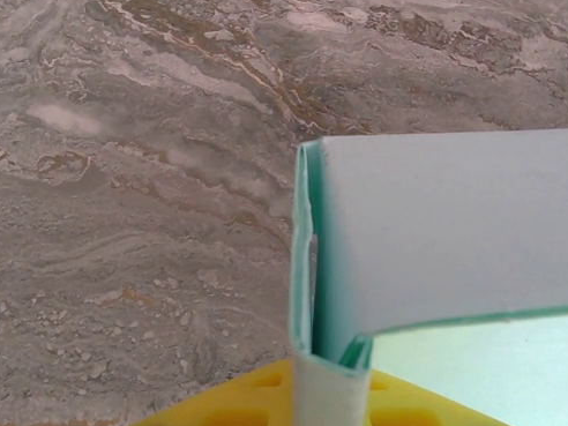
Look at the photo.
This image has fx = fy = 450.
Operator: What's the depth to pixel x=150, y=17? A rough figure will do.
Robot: 0.26 m
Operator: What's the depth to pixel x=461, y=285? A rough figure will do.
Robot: 0.06 m
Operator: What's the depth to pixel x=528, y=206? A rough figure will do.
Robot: 0.07 m
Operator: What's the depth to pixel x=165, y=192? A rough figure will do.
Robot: 0.22 m
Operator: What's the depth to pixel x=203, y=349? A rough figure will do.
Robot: 0.19 m
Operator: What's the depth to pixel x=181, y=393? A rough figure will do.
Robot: 0.19 m
